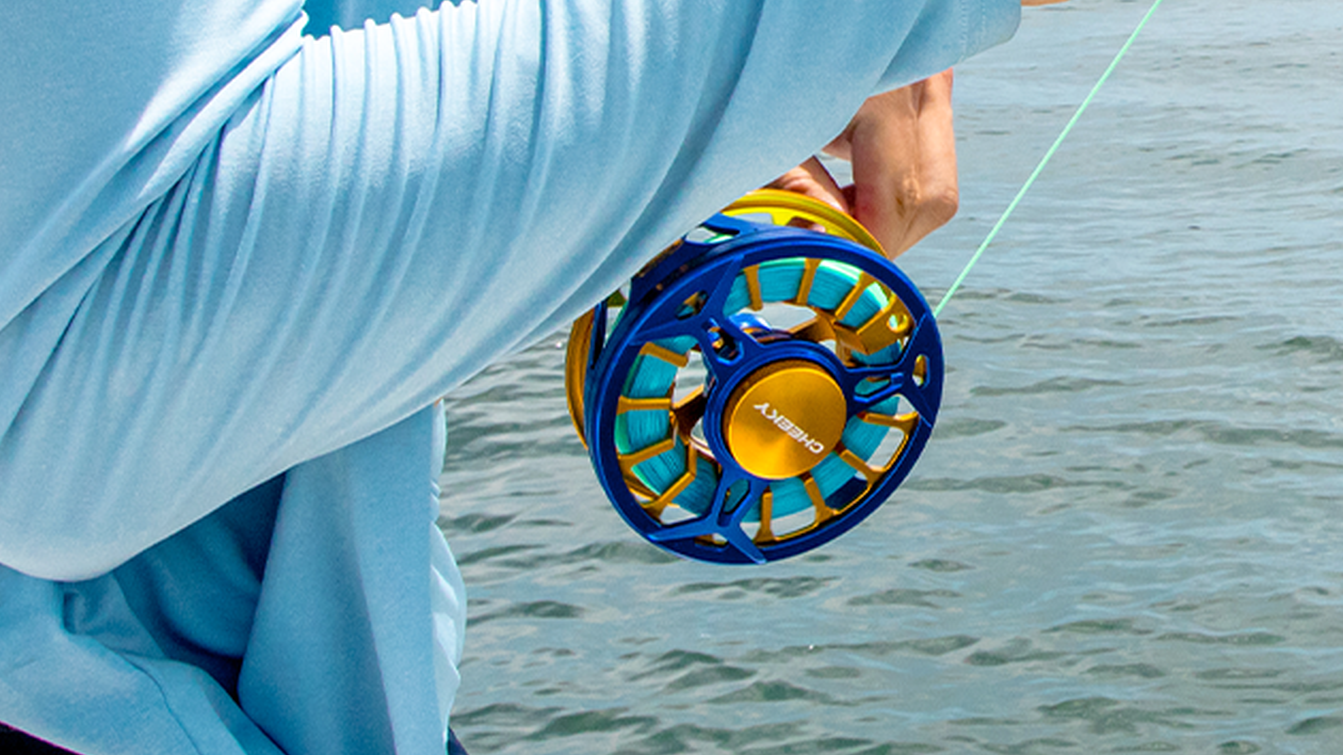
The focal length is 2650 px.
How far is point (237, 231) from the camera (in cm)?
48.9
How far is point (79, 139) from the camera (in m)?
0.47
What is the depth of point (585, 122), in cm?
51.0
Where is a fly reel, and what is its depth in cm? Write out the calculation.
Pixel: (757, 382)
Edges: (612, 500), (896, 269)
Apparent span = √((896 - 612)² + (500 - 269)²) = 366 px
Physical span ≈ 10.8 cm
Distance = focal length · physical span / apparent span = 2650 · 10.8 / 366 = 78.2 cm
